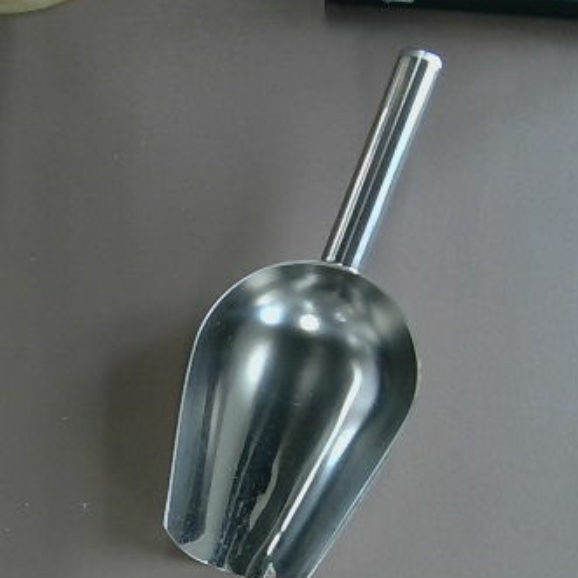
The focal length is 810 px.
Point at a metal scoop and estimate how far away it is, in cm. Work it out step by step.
Pixel: (301, 372)
Opposite edges: (254, 274), (416, 360)
Span in the image = √((416 - 254)² + (360 - 274)²) = 183 px
True span ≈ 7.7 cm
Depth = focal length · true span / span in the image = 810 · 7.7 / 183 = 34.1 cm
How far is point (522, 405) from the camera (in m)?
0.379
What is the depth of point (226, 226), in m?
0.384
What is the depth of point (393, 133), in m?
0.330
